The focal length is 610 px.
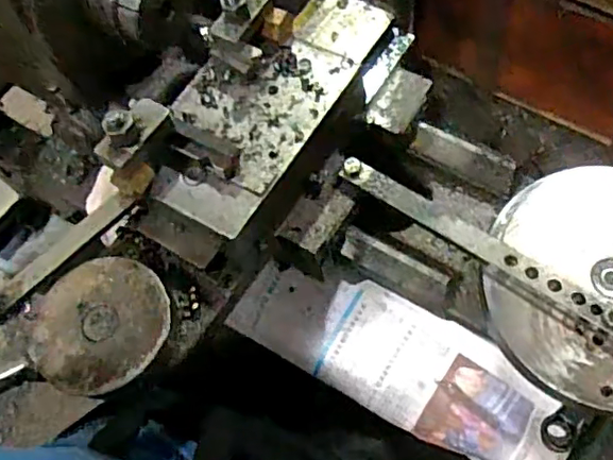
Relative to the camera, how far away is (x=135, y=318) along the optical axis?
44.9 cm

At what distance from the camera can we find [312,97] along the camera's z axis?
47.9 centimetres

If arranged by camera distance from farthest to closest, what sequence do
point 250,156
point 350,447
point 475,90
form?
point 475,90
point 350,447
point 250,156

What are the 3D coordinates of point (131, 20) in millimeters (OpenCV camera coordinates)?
(-139, -167, 502)

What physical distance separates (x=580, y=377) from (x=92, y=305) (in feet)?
1.160

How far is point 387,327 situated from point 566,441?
0.610 feet

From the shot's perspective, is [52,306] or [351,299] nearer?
[52,306]

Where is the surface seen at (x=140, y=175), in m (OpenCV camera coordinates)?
(-0.116, -0.038, 0.442)

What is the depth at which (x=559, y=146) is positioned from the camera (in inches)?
26.49

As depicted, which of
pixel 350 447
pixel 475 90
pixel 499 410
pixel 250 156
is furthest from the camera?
pixel 475 90

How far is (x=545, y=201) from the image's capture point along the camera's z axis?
0.478m

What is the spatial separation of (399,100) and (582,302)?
0.233m

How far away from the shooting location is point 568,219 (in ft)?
1.542

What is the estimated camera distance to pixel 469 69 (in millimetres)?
668

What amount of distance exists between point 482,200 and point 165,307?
0.920 feet

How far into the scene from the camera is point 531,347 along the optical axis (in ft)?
1.404

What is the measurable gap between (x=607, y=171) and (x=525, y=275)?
0.121 metres

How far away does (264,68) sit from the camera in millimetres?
492

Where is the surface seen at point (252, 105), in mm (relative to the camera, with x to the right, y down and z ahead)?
(-41, -96, 481)

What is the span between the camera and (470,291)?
0.491 m

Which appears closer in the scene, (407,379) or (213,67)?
(213,67)

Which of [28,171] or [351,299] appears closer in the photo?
[351,299]

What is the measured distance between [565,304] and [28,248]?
0.601 meters
